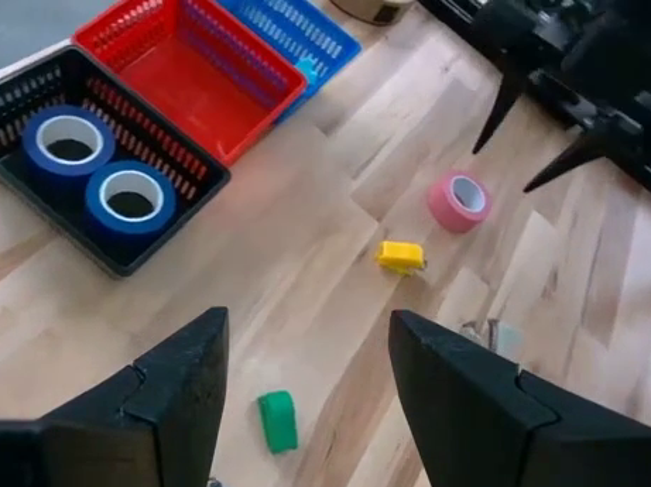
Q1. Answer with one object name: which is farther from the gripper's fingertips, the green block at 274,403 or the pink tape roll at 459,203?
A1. The pink tape roll.

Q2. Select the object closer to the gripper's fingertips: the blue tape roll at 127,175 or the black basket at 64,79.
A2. The blue tape roll.

